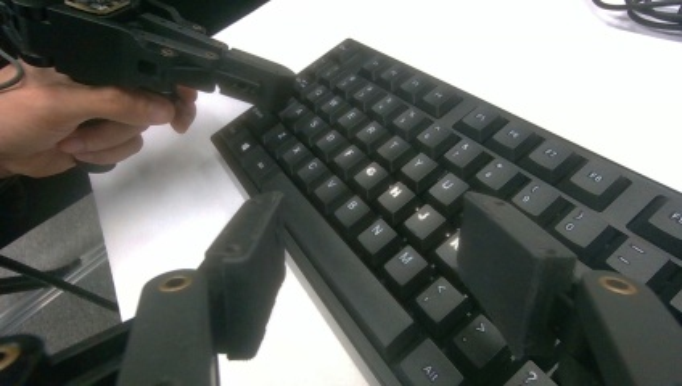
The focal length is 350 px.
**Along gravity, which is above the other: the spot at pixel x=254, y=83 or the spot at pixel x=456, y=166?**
The spot at pixel x=254, y=83

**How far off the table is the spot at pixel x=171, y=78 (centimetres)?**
Roughly 7.5cm

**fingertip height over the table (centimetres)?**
Roughly 6.0cm

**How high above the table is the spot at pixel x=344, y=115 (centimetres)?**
Roughly 2.2cm

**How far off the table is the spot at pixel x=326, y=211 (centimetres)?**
Roughly 1.7cm

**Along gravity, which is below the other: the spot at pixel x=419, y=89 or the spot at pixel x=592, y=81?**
The spot at pixel x=592, y=81

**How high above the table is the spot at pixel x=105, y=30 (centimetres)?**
Roughly 10.4cm

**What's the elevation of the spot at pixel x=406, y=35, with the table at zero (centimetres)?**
Roughly 0.0cm

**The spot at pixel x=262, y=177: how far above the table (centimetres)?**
Roughly 1.7cm

